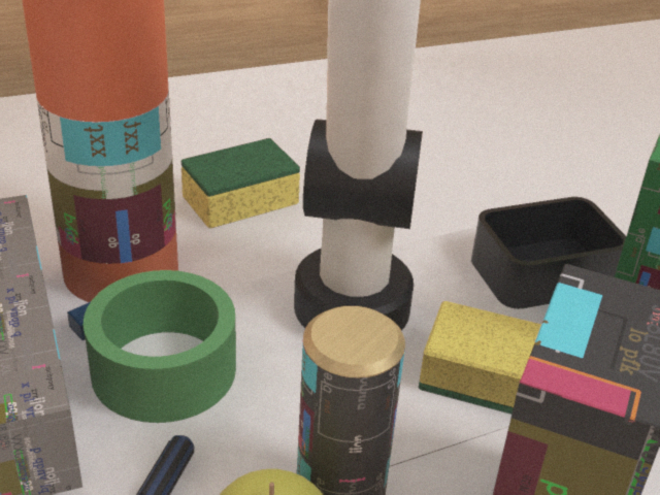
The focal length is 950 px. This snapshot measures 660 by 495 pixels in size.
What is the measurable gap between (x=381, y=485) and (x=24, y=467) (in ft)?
0.665

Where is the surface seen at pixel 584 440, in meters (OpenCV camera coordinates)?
(0.118, 0.090, 0.439)

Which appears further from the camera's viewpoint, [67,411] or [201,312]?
[201,312]

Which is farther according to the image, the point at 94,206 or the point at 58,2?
the point at 94,206

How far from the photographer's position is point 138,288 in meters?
0.648

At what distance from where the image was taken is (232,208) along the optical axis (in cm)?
78.3

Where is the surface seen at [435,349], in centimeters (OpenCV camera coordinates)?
(7.0, 6.7, 62.7)

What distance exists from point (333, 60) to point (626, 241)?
20.7cm

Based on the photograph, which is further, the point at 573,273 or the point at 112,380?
the point at 112,380

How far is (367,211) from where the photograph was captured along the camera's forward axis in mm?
616

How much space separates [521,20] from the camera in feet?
3.935

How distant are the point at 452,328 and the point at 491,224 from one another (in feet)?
0.467

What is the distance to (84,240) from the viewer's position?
667 millimetres

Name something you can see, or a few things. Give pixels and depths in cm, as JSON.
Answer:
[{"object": "sponge", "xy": [239, 182], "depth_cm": 77.4}, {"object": "tray", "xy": [542, 240], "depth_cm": 78.7}]

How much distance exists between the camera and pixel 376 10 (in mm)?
502

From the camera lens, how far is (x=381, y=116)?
0.562 m

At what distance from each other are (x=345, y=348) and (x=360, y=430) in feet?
0.154

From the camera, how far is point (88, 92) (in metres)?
0.595
